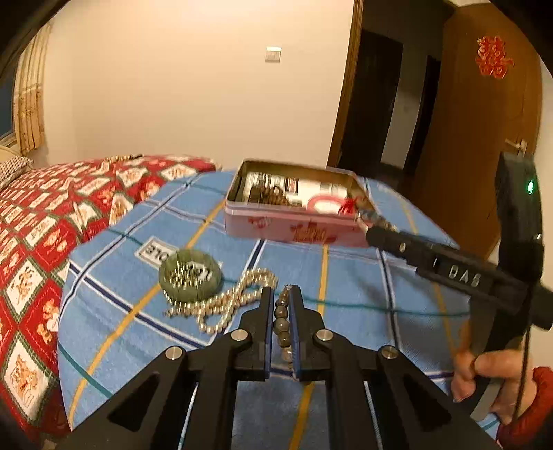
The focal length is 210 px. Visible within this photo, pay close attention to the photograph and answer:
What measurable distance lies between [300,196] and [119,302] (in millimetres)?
309

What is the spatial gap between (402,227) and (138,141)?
5.888ft

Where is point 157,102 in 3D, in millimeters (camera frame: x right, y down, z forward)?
(-864, -969, 1103)

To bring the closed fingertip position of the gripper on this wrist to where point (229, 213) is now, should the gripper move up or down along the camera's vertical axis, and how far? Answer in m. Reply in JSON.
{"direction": "up", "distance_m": 0.064}

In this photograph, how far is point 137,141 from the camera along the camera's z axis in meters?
1.28

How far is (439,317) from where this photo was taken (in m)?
0.18

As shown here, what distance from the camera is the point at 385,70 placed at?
1907 millimetres

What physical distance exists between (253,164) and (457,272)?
339 millimetres

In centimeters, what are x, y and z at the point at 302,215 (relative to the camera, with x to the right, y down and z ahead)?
(2.8, -2.7, 24.4)

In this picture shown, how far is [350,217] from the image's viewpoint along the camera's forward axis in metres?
0.25

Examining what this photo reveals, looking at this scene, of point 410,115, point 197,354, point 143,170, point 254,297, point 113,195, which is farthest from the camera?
point 410,115

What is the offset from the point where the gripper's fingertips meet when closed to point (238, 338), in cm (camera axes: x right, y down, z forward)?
(-1.5, 0.4, -5.4)

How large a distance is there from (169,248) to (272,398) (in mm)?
192

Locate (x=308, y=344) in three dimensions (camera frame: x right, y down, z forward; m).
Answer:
(0.012, 0.042, 0.076)

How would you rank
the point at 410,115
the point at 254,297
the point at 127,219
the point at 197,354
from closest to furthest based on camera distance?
the point at 197,354, the point at 254,297, the point at 127,219, the point at 410,115

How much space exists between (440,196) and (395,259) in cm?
131.1

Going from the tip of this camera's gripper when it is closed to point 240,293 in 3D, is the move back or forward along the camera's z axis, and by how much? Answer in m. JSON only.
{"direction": "forward", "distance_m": 0.059}

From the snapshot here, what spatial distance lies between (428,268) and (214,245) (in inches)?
8.62

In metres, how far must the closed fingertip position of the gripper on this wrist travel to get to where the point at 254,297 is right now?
0.07

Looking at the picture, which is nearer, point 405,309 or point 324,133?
point 405,309

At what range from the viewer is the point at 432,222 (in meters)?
0.35

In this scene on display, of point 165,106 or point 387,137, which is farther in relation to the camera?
point 387,137

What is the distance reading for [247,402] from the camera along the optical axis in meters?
0.12

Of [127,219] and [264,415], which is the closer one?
[264,415]

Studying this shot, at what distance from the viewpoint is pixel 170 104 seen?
1124 mm

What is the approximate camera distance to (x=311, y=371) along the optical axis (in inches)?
2.54

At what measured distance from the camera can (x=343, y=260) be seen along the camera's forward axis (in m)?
0.25
